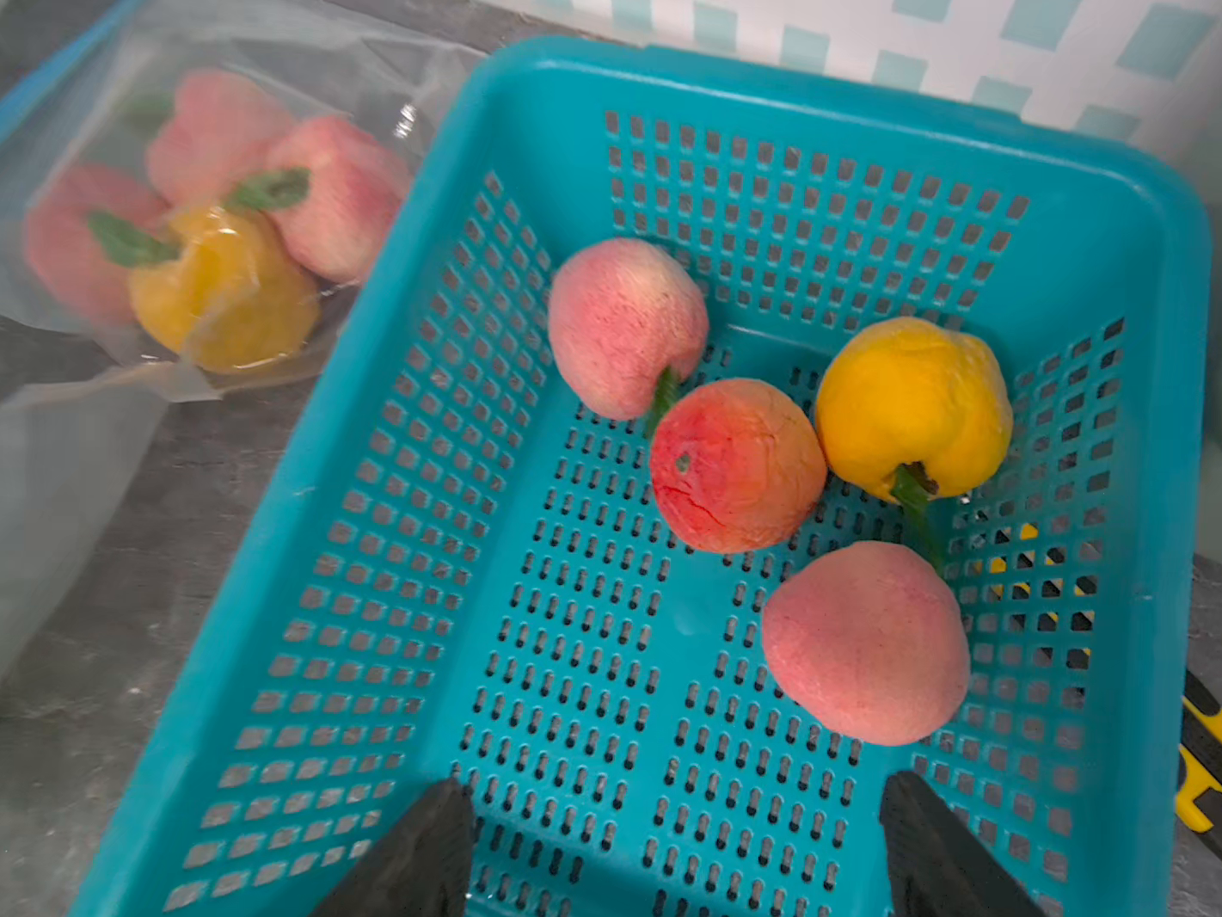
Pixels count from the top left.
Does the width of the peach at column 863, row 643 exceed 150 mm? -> no
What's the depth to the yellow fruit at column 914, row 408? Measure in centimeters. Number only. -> 21.6
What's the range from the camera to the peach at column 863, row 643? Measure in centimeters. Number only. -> 19.3
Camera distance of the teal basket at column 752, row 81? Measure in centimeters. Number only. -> 21.4
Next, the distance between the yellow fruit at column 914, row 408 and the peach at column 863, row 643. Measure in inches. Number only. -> 3.3
